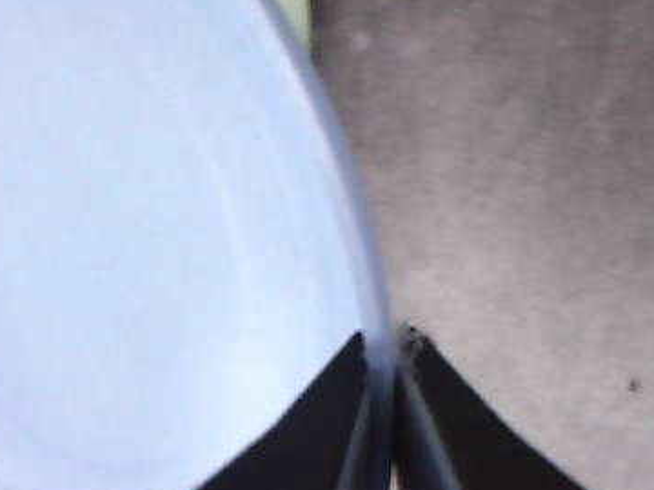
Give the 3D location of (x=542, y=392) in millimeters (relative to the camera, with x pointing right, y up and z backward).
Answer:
(86, -59, -326)

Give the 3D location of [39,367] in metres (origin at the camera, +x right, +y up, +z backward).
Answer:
(-0.061, -0.026, -0.183)

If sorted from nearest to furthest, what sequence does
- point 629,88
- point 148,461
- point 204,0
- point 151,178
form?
point 204,0
point 151,178
point 148,461
point 629,88

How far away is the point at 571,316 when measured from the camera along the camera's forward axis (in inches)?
12.48

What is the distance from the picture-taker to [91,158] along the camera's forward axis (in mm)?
154

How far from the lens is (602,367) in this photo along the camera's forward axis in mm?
313

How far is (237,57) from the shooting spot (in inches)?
5.08

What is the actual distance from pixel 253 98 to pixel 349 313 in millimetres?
38

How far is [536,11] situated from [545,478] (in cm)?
25.9

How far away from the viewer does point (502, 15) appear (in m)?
0.318

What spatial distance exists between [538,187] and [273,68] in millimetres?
213

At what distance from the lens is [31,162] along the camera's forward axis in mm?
162

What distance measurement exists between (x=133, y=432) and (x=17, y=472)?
4.0 centimetres

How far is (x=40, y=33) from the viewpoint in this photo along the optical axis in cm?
14.8

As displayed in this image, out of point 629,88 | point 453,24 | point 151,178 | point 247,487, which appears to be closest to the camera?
point 247,487

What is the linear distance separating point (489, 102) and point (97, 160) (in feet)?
0.677

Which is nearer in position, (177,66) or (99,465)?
(177,66)

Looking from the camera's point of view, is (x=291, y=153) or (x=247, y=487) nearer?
(x=247, y=487)

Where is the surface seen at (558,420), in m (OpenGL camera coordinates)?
(0.092, -0.070, -0.324)

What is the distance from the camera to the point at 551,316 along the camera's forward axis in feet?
1.053

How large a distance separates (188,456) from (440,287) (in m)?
0.191

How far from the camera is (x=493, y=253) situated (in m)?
0.330

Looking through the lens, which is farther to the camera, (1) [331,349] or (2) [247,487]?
(1) [331,349]
